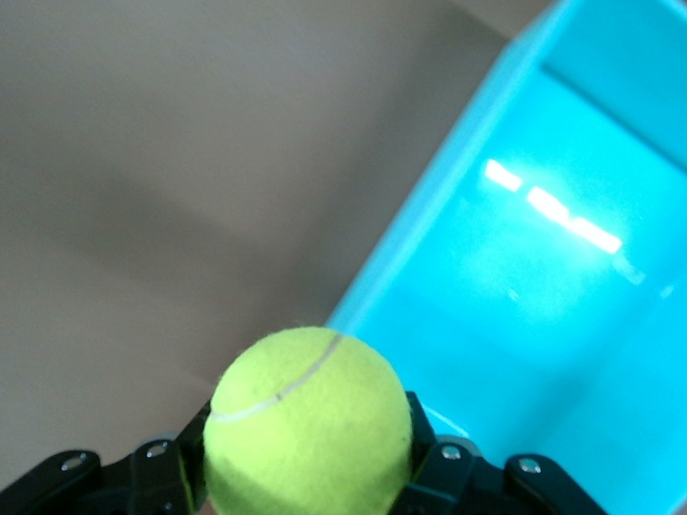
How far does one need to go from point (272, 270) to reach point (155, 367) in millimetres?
124

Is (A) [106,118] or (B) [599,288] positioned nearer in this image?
(A) [106,118]

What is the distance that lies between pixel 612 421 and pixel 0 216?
49.6 centimetres

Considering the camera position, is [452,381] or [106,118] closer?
[106,118]

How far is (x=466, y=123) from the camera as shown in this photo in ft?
0.948

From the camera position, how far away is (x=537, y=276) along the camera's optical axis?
0.322 metres

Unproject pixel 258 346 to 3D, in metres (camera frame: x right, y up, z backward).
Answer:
(-0.030, -0.030, -0.142)

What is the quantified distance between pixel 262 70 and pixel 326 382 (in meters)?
0.232

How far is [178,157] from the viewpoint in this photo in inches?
11.44

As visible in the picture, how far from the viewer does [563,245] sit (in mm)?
316

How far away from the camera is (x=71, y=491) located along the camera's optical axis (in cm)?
9.7

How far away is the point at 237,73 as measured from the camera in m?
0.279

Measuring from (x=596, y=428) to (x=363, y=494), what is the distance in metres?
0.323

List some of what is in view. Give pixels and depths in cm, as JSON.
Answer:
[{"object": "ball", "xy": [309, 424], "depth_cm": 11.3}]

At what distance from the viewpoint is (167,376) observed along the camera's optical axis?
33.0 centimetres

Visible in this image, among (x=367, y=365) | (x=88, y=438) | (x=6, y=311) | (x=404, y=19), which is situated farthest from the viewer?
(x=88, y=438)

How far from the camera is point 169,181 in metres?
0.294

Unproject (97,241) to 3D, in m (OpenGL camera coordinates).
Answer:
(-0.183, 0.013, -0.303)
